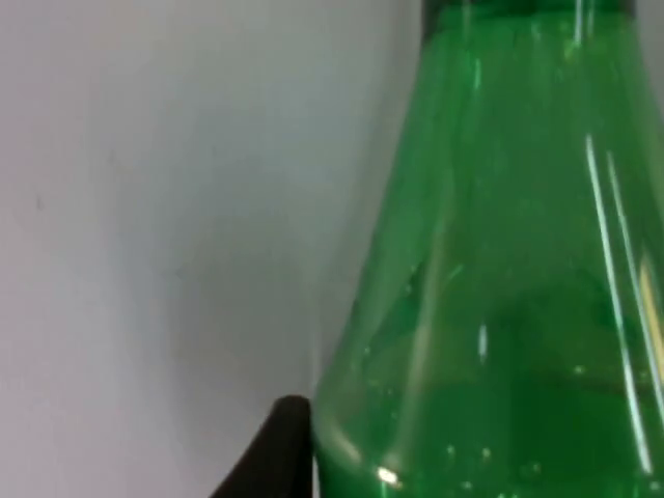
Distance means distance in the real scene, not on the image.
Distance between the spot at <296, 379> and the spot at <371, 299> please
Estimated: 2.4 centimetres.
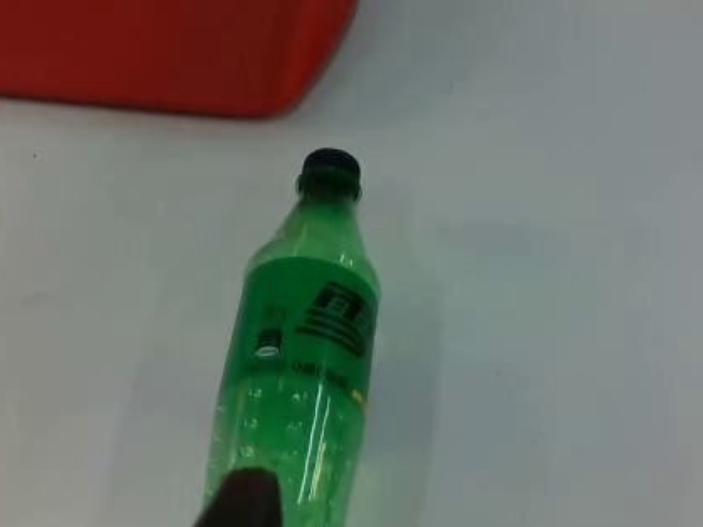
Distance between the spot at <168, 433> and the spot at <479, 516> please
Estimated: 13.6 centimetres.
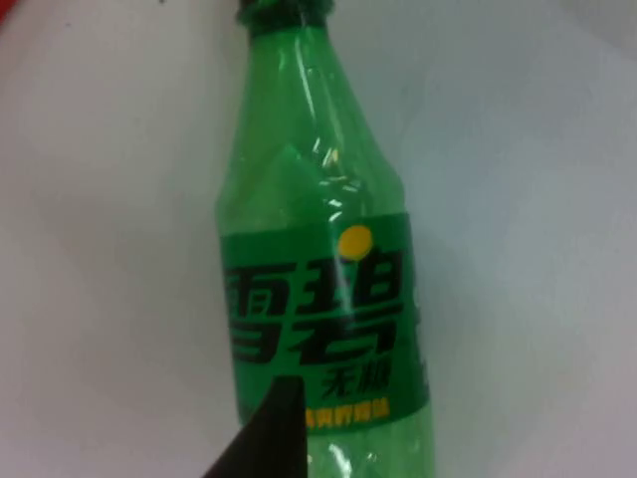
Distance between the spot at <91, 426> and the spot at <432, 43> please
Estimated: 19.0 centimetres.
